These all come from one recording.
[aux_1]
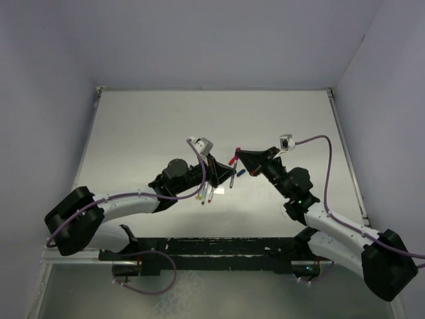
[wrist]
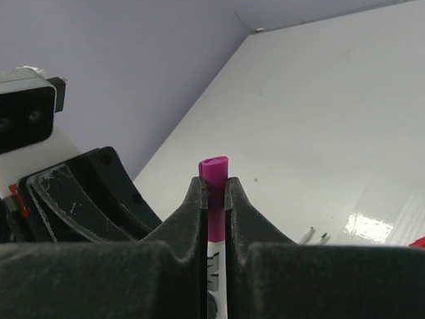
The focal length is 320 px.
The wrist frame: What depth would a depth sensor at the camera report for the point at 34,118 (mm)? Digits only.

184

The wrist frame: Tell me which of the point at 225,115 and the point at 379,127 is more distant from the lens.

point at 225,115

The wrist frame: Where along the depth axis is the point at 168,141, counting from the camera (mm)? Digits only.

791

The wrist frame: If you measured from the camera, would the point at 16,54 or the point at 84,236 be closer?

point at 84,236

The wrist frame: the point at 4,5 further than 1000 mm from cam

no

